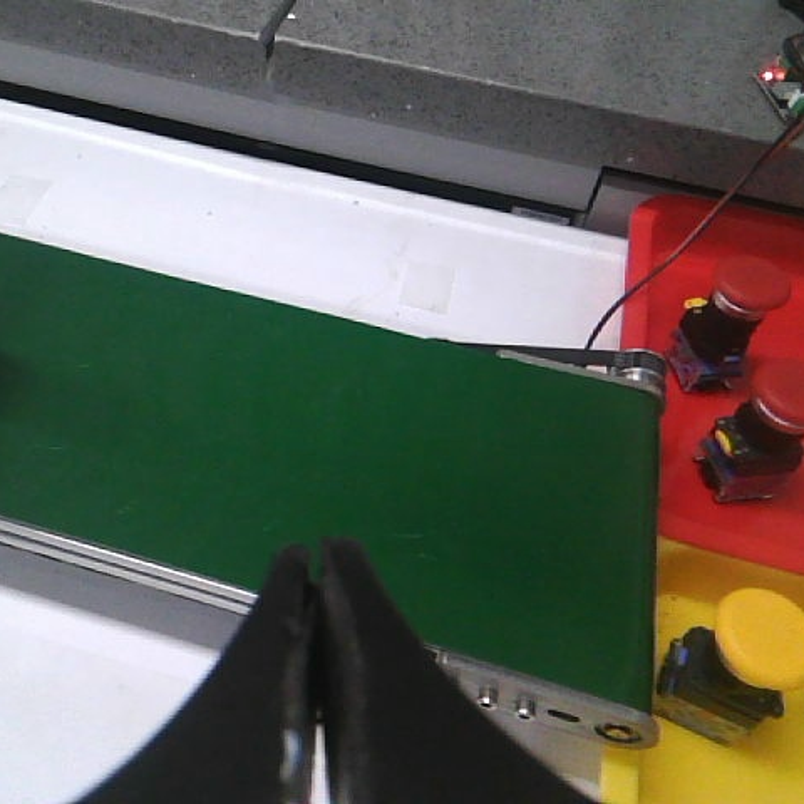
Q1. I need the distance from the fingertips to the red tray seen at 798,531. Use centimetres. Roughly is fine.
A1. 38

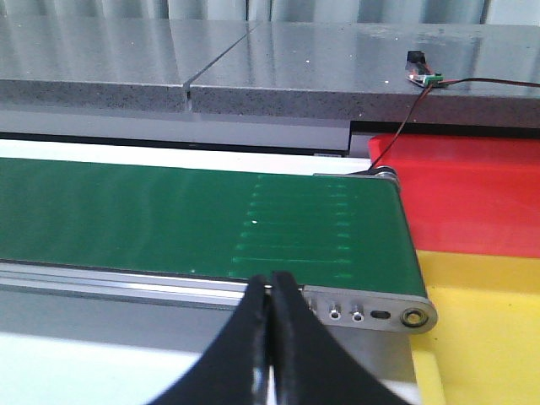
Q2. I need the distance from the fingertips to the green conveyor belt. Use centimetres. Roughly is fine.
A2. 20

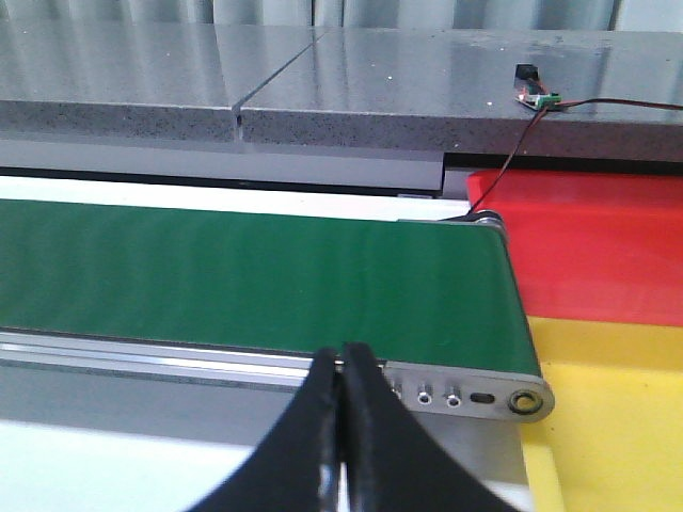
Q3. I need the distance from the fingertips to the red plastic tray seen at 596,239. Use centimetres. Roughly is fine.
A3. 45

